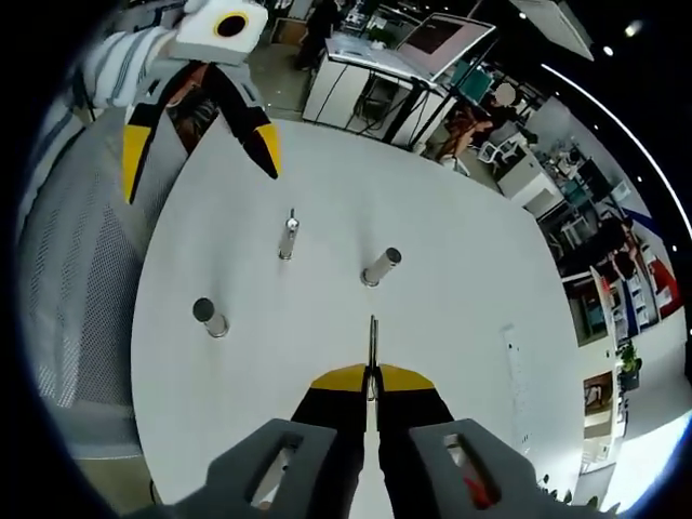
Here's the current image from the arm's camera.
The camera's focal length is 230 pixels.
Prompt: Depth estimate for pixel 320,235, please. (in centimetres) Number only.
Response: 29.8

Prompt: what depth is pixel 549,194 at
(in centimetres) Number only.
Response: 255.8

Prompt: How far is pixel 521,297 from me, looking through this camera, in centimetres? Number only.
Response: 44.9

Prompt: How much more remote from the camera is pixel 522,338 than pixel 491,390, in centimetres? Number only.
Response: 9.2

Prompt: So how far is pixel 549,194 from pixel 425,234, in centimetres? Number only.
Response: 373.3

